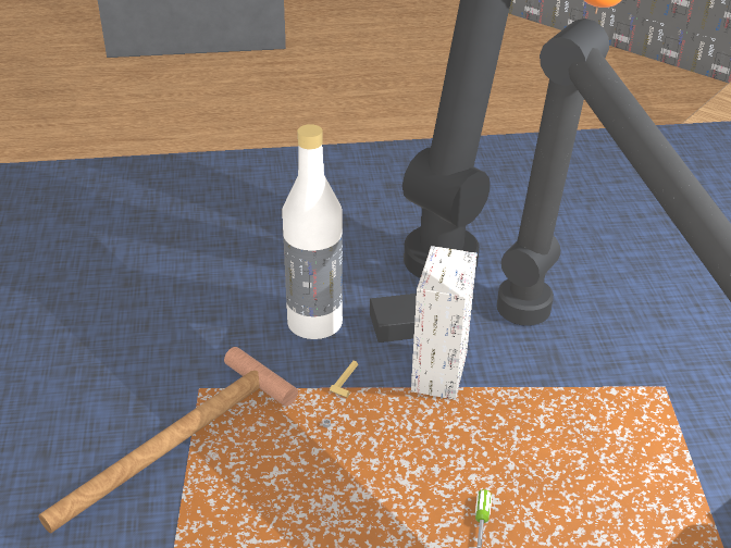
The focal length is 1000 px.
- How much distance separates the camera from the box near x=443, y=321?
- 1.19 metres
- The screwdriver near x=482, y=511 closer than the hex key near x=342, y=380?
- yes
- Report the depth value at point x=493, y=514.
- 1.12 metres
- Depth to the bottle near x=312, y=245, please.
- 1.25 metres
- Point x=51, y=513 and point x=465, y=224: which of them is farther from the lens?
- point x=465, y=224
- Which is closer to where the photo was taken from, point x=416, y=228 or point x=197, y=436?
- point x=197, y=436
